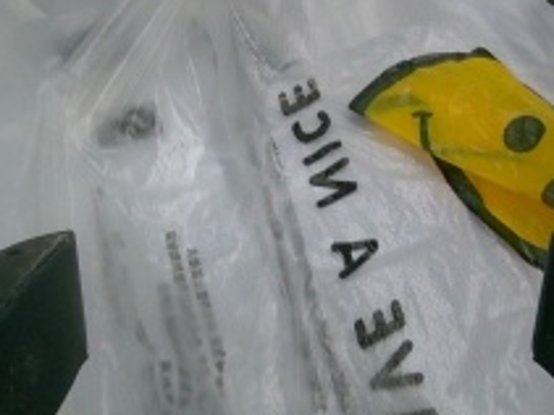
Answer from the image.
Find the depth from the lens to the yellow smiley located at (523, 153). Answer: The camera is 17.1 cm from the yellow smiley located at (523, 153).
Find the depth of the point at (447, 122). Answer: The camera is 18.4 cm from the point at (447, 122).
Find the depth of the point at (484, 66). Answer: The camera is 19.3 cm from the point at (484, 66).
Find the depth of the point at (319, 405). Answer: The camera is 14.3 cm from the point at (319, 405).
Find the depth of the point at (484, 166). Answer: The camera is 17.3 cm from the point at (484, 166).
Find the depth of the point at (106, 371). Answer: The camera is 14.2 cm from the point at (106, 371).
